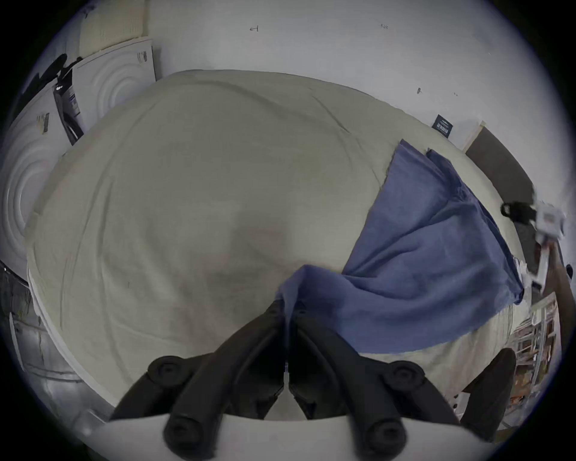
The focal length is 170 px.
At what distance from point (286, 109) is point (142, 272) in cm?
34.5

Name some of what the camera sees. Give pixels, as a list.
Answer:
- shirt (420, 248)

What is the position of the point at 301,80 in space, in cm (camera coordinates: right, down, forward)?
(5.5, -62.6, 52.6)

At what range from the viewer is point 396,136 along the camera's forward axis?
0.34 meters

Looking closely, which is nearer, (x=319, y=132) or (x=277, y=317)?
(x=277, y=317)

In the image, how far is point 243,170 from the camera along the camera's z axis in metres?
0.18

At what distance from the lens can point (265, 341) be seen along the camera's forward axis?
70 millimetres

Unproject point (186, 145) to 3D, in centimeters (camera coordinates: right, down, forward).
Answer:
(-14.2, -12.0, 19.0)

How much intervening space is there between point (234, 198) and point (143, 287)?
4.64 inches

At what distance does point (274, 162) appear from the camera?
7.49 inches

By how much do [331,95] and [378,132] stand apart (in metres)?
0.25

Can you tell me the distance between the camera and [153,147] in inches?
7.20

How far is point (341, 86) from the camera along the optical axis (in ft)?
2.07

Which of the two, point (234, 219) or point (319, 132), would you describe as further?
point (319, 132)

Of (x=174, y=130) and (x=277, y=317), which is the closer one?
(x=277, y=317)

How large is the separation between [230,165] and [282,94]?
1.052 feet

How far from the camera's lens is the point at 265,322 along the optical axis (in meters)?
0.08

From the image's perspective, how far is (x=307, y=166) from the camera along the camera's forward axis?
196 millimetres
